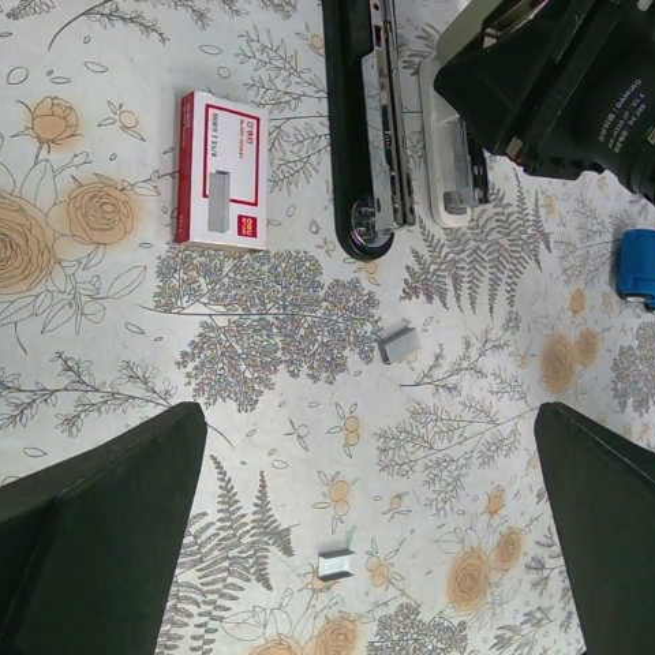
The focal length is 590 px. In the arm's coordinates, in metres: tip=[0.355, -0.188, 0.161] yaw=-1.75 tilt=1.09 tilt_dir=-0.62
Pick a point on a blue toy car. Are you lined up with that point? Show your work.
Blue toy car: pixel (642, 287)
Going straight down, the gripper lands at: (167, 389)
Error right in the image ≈ 0.378 m
Error up in the image ≈ 0.077 m
Image right, in the arm's axes = (cos(yaw), sin(yaw)) = (cos(-1.75), sin(-1.75)) = (-0.178, -0.984)
Image up, in the arm's axes = (-sin(yaw), cos(yaw)) = (0.984, -0.178)
Move = error right · image right + error up · image up = 0.378 · (-0.178, -0.984) + 0.077 · (0.984, -0.178) = (0.008, -0.386) m
Target = tip + move = (0.355, -0.188) + (0.008, -0.386) = (0.363, -0.574) m
Distance to move = √(0.008² + (-0.386)²) = 0.386 m
Lined up (within 0.02 m)? 0.386 ≥ 0.02, so no
